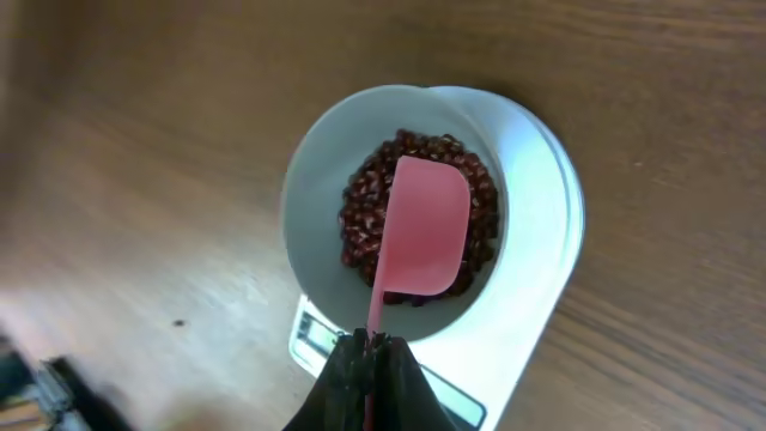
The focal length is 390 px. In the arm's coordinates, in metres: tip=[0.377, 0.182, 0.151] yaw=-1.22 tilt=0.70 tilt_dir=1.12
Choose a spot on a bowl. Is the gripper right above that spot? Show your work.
Bowl: pixel (314, 180)
Where the gripper would land: (469, 310)
Offset right in the picture: about -0.093 m
Offset up in the picture: about 0.061 m
Picture right, in the arm's axes = (cos(yaw), sin(yaw)) = (cos(-1.22), sin(-1.22)) = (0.344, -0.939)
Picture up, in the arm's axes = (-sin(yaw), cos(yaw)) = (0.939, 0.344)
Move = offset right * picture right + offset up * picture up = -0.093 * (0.344, -0.939) + 0.061 * (0.939, 0.344) = (0.025, 0.108) m
Target = tip + move = (0.377, 0.182) + (0.025, 0.108) = (0.402, 0.290) m
Distance to move = sqrt(0.025^2 + 0.108^2) = 0.111 m
Lined up (within 0.02 m)? 0.111 >= 0.02, so no
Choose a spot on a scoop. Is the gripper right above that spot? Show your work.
Scoop: pixel (425, 228)
Where the gripper would land: (469, 310)
Offset right in the picture: about 0.003 m
Offset up in the picture: about 0.032 m
Picture right, in the arm's axes = (cos(yaw), sin(yaw)) = (cos(-1.22), sin(-1.22)) = (0.344, -0.939)
Picture up, in the arm's axes = (-sin(yaw), cos(yaw)) = (0.939, 0.344)
Move = offset right * picture right + offset up * picture up = 0.003 * (0.344, -0.939) + 0.032 * (0.939, 0.344) = (0.031, 0.008) m
Target = tip + move = (0.377, 0.182) + (0.031, 0.008) = (0.408, 0.190) m
Distance to move = sqrt(0.031^2 + 0.008^2) = 0.032 m
Lined up (within 0.02 m)? 0.032 >= 0.02, so no
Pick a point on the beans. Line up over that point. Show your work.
Beans: pixel (362, 216)
Where the gripper would land: (469, 310)
Offset right in the picture: about -0.073 m
Offset up in the picture: about 0.040 m
Picture right, in the arm's axes = (cos(yaw), sin(yaw)) = (cos(-1.22), sin(-1.22)) = (0.344, -0.939)
Picture up, in the arm's axes = (-sin(yaw), cos(yaw)) = (0.939, 0.344)
Move = offset right * picture right + offset up * picture up = -0.073 * (0.344, -0.939) + 0.040 * (0.939, 0.344) = (0.012, 0.082) m
Target = tip + move = (0.377, 0.182) + (0.012, 0.082) = (0.389, 0.264) m
Distance to move = sqrt(0.012^2 + 0.082^2) = 0.083 m
Already lined up (within 0.02 m)? 0.083 >= 0.02, so no
